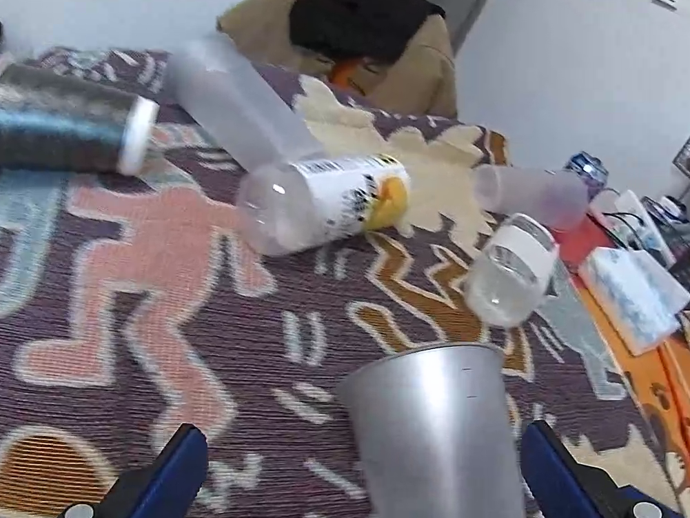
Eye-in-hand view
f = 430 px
Tracing a straight line with your finger from the grey plastic cup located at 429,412 toward the labelled bottle located at 294,207, do you move left or right? Answer: Left
Cutting the print down the middle and keeping only the right piece, would you still have most of the patterned cloth located at 30,328? Answer: No
Rotate this picture by 180°. Which side is the labelled bottle located at 294,207 on relative to the grey plastic cup, right or left? Answer: Right
Pulled directly away from the camera, would the grey plastic cup lead the way ahead of the labelled bottle located at 294,207? Answer: No
